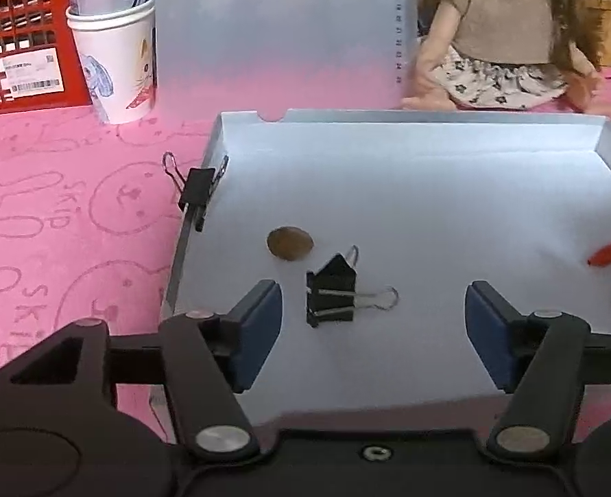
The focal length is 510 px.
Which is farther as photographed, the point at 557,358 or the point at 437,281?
the point at 437,281

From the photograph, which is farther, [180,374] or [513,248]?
[513,248]

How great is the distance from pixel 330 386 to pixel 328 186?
14.6 centimetres

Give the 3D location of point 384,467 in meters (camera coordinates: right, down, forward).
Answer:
(0.009, 0.028, 0.060)

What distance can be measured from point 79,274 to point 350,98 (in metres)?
0.26

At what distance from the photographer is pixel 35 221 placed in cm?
30.9

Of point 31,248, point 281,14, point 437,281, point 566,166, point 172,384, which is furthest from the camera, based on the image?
point 281,14

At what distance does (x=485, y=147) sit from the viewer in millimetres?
353

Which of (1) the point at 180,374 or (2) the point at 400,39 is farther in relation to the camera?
(2) the point at 400,39

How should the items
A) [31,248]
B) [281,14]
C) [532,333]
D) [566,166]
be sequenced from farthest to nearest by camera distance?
[281,14], [566,166], [31,248], [532,333]

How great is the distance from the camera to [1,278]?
268mm

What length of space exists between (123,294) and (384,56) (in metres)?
0.28

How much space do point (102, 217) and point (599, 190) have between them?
340mm

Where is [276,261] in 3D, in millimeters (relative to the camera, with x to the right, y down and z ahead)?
(-16, 7, 277)

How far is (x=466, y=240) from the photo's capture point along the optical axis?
0.29 metres

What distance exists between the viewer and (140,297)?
26.2 centimetres

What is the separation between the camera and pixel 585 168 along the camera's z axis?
34.1 centimetres

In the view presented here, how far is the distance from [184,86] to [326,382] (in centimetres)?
28.4

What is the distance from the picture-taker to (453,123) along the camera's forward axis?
347mm

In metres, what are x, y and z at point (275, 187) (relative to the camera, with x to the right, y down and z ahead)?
(-0.019, -0.038, 0.326)

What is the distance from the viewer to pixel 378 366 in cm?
22.9

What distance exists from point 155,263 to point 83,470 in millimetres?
232

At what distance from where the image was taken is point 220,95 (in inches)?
16.08
